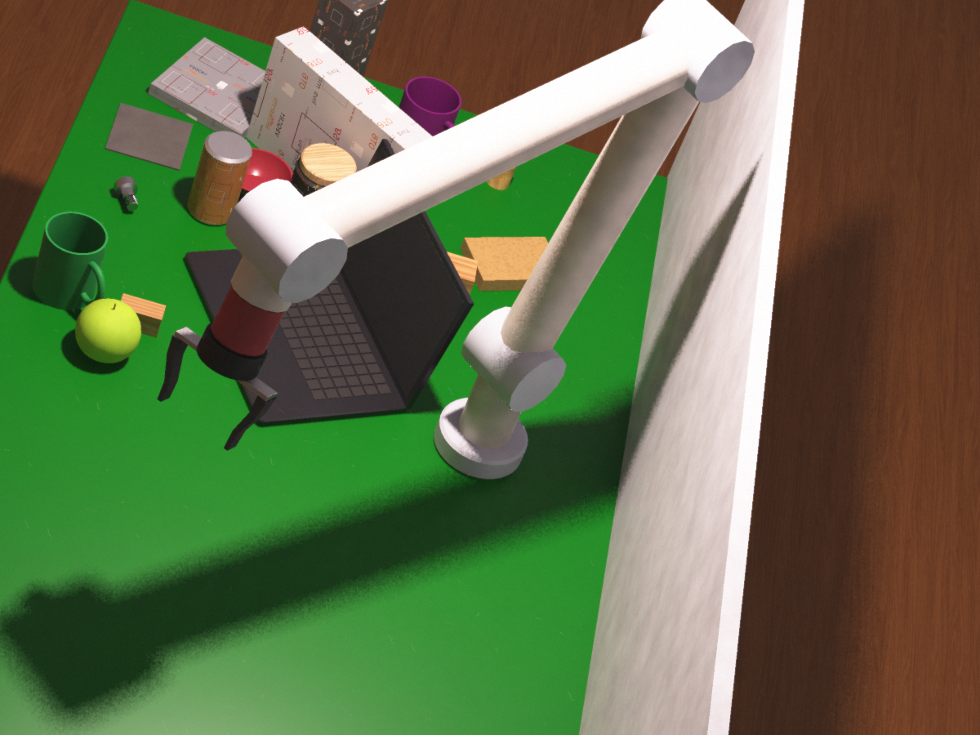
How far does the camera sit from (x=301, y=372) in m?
3.447

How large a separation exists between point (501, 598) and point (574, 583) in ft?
0.360

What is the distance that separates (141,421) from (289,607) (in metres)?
0.333

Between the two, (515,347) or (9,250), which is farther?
(9,250)

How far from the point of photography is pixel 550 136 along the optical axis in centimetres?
296.5

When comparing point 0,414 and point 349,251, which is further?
point 349,251

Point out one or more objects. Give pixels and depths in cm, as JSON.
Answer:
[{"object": "laptop", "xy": [355, 325], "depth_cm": 354.2}, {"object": "mug", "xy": [70, 261], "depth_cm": 336.1}]

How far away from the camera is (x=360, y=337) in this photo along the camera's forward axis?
3.527 meters

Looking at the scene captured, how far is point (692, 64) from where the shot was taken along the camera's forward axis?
3.046 meters

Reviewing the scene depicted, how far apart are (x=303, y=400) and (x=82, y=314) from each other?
30.7 centimetres

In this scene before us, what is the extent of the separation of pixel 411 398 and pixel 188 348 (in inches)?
11.82

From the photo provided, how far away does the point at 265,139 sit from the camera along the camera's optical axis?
147.71 inches

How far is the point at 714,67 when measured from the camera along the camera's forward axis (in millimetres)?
3049

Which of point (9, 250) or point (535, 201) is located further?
point (9, 250)

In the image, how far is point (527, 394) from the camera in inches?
131.16

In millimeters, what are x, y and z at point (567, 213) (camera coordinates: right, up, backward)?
(96, 190, -3226)

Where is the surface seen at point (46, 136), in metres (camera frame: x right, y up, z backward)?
(-0.806, 0.419, -4.749)

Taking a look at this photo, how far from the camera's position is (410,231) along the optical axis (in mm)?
3469
